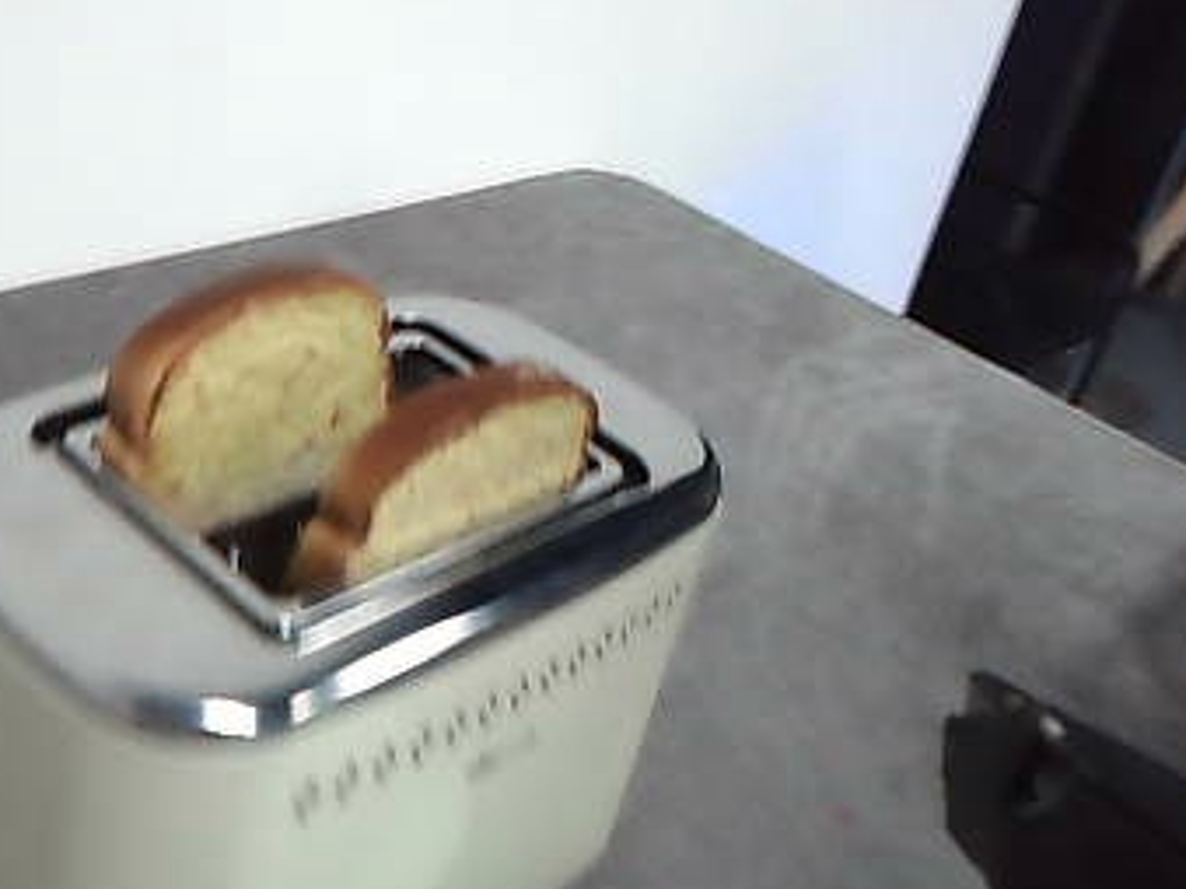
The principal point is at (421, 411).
I need the 3D location of the bread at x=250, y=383 in the camera's coordinate frame (x right, y up, z backward). What is it in centimeters?
(-5.1, 0.9, -47.6)
Report x, y, z in centimeters for the toaster, relative to the camera, with axes x right, y up, z backward.
(-5.2, -10.0, -39.4)
